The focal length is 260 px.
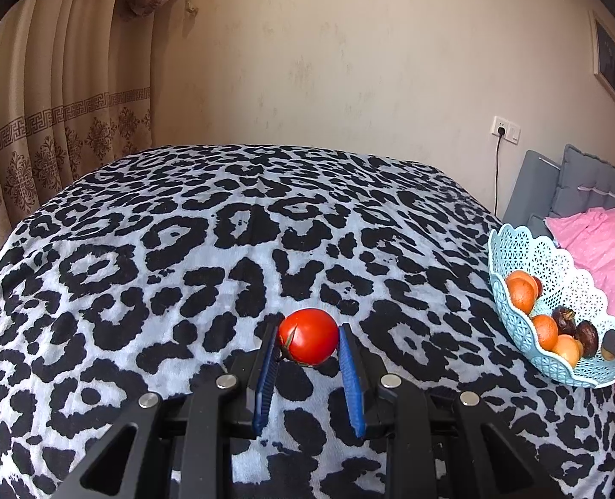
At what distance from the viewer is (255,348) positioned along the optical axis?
15.9 cm

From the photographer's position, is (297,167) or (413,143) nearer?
(297,167)

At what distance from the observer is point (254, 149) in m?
0.455

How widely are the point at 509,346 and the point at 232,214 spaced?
0.991 ft

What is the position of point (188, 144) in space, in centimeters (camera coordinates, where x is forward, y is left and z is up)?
(95.6, 49.6, 44.7)

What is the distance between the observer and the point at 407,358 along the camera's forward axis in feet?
0.531

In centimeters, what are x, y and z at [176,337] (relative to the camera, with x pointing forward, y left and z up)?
(15.3, 8.8, -5.8)

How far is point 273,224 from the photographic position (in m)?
0.266

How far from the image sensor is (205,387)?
7.2 cm

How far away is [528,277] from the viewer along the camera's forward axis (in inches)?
7.67

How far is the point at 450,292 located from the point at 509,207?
122.8 centimetres

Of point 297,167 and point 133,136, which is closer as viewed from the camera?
point 297,167

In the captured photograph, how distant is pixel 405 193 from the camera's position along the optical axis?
1.261 ft

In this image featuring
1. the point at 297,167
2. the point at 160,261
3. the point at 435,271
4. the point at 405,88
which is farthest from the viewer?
the point at 405,88

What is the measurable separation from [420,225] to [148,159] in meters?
0.460

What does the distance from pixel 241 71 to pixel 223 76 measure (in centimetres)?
7.3

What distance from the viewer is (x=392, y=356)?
163 mm

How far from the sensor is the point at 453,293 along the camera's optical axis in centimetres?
21.7

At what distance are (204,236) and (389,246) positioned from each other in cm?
18.5

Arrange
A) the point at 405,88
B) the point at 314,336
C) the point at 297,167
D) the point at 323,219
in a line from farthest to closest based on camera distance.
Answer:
1. the point at 405,88
2. the point at 297,167
3. the point at 323,219
4. the point at 314,336

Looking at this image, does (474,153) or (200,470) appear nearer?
(200,470)

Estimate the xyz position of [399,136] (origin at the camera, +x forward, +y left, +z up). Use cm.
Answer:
(92.9, -36.2, 45.3)

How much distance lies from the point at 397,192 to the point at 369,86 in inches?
27.50
